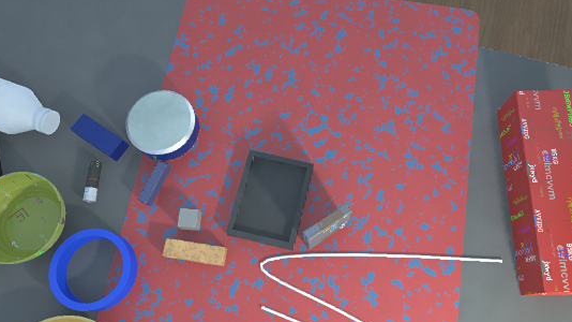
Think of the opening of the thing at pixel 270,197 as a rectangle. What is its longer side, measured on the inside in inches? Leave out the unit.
3.7

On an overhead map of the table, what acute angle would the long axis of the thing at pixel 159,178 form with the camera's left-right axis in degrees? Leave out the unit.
67

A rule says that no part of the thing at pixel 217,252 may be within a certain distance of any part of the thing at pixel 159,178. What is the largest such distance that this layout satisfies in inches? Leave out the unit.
1.9

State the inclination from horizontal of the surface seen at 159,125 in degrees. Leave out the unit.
0

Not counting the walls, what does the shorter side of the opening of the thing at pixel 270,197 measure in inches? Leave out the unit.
2.7

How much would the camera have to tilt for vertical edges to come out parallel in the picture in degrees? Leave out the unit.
72

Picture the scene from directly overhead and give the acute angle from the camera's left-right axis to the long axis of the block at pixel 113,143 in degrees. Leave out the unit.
34

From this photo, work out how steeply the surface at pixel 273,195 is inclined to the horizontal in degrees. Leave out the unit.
0

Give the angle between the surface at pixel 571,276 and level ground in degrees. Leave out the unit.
0

